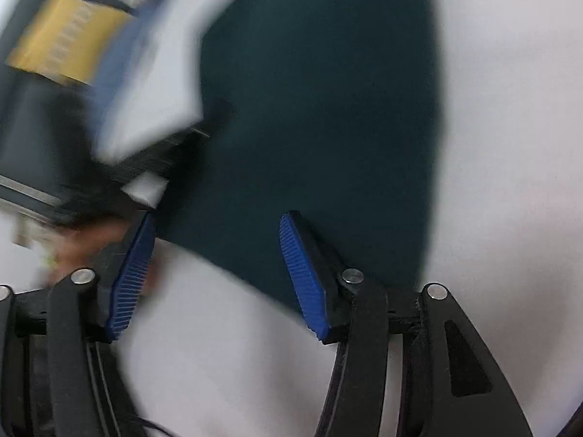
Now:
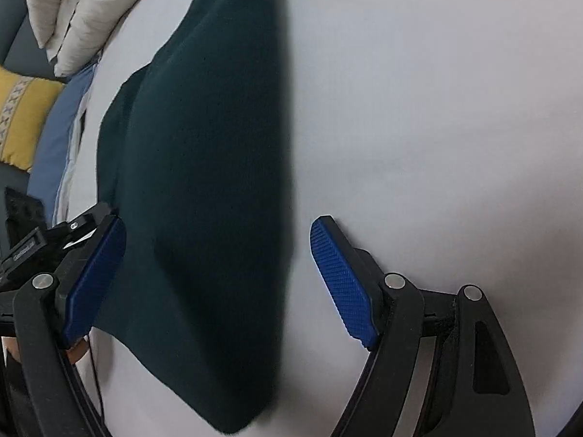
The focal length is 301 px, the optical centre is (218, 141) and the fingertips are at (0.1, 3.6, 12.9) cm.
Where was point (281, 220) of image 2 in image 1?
[434, 104]
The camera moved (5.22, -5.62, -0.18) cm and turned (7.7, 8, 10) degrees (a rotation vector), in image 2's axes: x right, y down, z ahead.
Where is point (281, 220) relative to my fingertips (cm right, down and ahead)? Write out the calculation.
In image 1: (434, 104)
Lens distortion: too large to triangulate
Depth by eye ~ 13.6 cm
Right of the camera ~ 3.0 cm
Down from the camera ~ 3.7 cm
From the fingertips = (right, down, depth) - fingertips = (3.0, 3.7, 13.6) - (0.1, 3.6, 12.9) = (2.9, 0.1, 0.7) cm
Between the fingers? maybe
